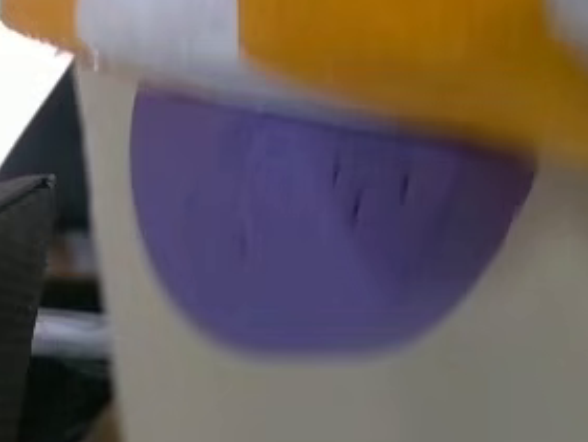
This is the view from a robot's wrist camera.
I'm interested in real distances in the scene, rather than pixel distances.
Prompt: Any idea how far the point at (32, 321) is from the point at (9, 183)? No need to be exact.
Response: 16 millimetres

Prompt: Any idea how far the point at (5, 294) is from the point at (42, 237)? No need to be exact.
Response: 12 millimetres

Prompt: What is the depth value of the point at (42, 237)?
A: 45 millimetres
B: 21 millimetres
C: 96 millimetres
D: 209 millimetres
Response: C: 96 millimetres

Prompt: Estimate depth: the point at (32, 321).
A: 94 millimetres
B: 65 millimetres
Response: A: 94 millimetres

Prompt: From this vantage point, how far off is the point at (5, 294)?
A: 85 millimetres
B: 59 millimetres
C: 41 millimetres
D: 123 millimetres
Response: A: 85 millimetres

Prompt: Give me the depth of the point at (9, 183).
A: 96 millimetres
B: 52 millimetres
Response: A: 96 millimetres

